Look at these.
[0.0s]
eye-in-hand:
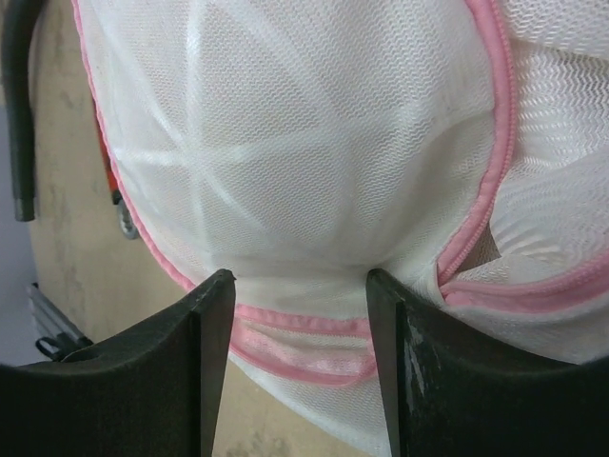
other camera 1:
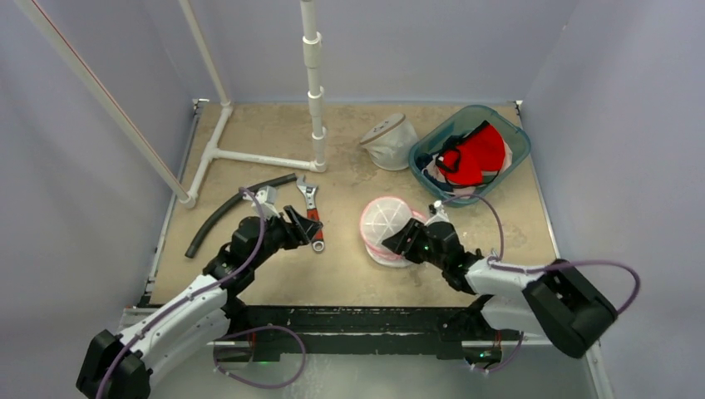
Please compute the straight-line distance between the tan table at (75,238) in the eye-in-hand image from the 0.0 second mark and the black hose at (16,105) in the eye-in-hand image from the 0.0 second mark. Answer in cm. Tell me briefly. Approximately 17.1 centimetres.
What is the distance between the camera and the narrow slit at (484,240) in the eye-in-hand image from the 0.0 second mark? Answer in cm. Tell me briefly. Estimated at 11.1 centimetres.
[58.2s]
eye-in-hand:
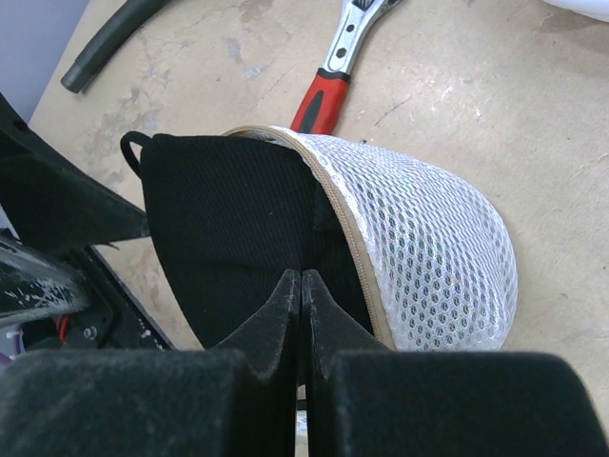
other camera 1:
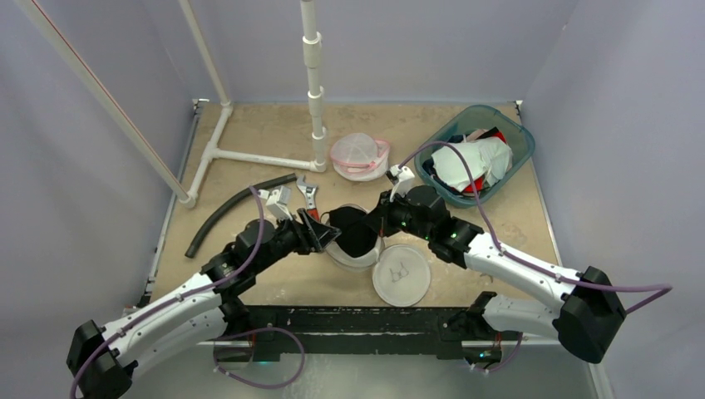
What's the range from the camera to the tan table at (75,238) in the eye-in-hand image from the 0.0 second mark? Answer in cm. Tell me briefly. Somewhere near 44.5 centimetres.
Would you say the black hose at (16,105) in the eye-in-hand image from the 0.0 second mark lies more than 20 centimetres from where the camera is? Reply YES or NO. YES
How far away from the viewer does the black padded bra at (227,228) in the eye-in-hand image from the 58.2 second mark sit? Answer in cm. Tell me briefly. It's about 16.5 centimetres away.
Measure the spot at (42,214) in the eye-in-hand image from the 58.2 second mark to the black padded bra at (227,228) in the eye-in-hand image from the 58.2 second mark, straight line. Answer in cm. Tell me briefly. They're about 10.7 centimetres apart.
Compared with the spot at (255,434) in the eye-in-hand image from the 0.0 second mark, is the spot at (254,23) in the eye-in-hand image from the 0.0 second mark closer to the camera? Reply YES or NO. YES
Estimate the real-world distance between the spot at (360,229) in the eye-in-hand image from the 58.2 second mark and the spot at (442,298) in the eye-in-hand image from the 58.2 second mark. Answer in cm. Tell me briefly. Close to 4.4 centimetres.
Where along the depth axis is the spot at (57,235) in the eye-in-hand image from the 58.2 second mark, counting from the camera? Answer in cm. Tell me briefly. 20.8 centimetres.
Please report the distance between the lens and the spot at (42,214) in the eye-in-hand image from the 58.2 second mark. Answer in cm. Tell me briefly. Depth: 20.3 centimetres.
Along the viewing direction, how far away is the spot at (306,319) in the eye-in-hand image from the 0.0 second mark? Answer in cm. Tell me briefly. Maybe 15.3 centimetres.
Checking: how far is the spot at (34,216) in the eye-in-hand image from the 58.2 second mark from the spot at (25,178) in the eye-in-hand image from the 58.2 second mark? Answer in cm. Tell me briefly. Looks like 2.0 centimetres.
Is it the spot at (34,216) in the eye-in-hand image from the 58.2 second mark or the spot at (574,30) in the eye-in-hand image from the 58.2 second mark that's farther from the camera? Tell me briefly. The spot at (574,30) in the eye-in-hand image from the 58.2 second mark is further.
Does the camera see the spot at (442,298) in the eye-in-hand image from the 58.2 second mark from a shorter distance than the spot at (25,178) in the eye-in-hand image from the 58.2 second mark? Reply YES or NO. YES
